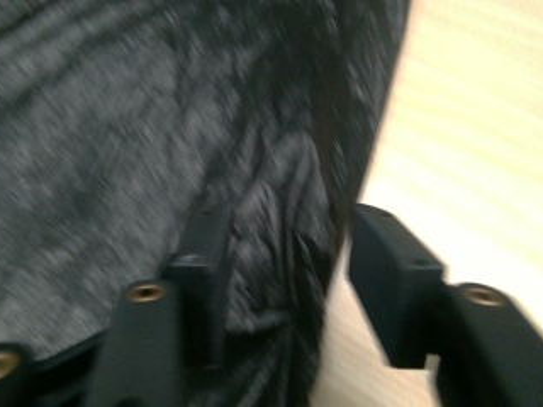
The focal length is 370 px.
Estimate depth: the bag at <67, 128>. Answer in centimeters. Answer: 19.0
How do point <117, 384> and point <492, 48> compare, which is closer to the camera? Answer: point <117, 384>
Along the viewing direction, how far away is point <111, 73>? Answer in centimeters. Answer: 20.4
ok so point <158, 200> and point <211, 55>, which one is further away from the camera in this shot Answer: point <211, 55>
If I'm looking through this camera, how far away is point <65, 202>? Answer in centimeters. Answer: 17.7
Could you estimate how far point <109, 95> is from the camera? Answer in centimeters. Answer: 20.0
